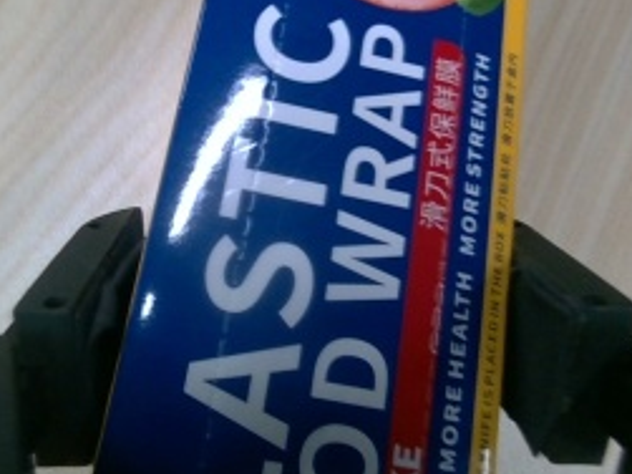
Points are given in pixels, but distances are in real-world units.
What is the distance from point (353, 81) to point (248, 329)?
0.040 meters

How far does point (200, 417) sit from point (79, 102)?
0.081 metres

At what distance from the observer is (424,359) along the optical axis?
0.255 ft

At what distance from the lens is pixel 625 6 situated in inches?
6.57

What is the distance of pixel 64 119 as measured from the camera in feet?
0.380

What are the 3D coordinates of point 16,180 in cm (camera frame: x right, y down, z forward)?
(-6.5, -1.2, 11.1)

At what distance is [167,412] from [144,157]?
2.65 inches

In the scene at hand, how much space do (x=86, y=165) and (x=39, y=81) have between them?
0.022m

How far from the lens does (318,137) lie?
8.0 centimetres

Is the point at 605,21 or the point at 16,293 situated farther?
the point at 605,21

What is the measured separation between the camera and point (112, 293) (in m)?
0.078

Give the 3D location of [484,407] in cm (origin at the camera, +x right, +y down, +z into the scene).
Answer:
(2.2, 2.3, 7.8)

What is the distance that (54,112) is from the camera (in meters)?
0.116

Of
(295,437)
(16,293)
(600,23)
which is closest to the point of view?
(295,437)

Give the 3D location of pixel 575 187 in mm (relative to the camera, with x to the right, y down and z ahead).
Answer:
(67, -13, 152)

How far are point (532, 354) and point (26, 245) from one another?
9.7cm

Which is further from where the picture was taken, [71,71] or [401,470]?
[71,71]

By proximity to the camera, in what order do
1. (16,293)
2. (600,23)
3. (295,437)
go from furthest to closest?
(600,23), (16,293), (295,437)

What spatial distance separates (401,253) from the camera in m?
0.080

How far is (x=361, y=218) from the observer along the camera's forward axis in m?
0.079

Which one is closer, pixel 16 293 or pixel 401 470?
pixel 401 470

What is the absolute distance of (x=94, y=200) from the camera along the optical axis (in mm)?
115

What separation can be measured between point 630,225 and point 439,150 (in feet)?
0.316
